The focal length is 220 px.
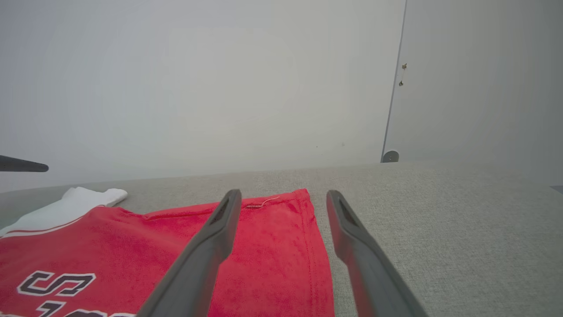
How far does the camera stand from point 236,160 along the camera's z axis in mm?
579

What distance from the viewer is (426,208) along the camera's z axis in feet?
0.830

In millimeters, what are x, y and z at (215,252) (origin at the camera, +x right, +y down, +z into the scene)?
(-23, 34, 77)

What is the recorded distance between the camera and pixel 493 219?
230 millimetres

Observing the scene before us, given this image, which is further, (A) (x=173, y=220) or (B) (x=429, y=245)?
(A) (x=173, y=220)

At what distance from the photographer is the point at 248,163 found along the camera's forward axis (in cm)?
58.3

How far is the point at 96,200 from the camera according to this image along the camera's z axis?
1.056 ft

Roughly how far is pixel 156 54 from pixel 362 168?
0.474 meters

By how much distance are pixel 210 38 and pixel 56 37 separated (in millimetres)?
339

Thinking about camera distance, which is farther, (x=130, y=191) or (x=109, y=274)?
(x=130, y=191)

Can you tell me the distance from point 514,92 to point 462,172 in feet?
1.150

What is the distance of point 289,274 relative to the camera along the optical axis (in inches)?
7.29

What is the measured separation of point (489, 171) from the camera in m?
0.326

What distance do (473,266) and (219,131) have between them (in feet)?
1.660

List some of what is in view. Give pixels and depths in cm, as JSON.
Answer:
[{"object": "pale wall", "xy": [176, 87], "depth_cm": 49.1}]

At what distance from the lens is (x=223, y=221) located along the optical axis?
0.282 ft

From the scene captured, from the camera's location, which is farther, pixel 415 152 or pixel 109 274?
pixel 415 152

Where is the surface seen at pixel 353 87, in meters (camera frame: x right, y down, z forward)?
(0.163, -0.155, 0.484)
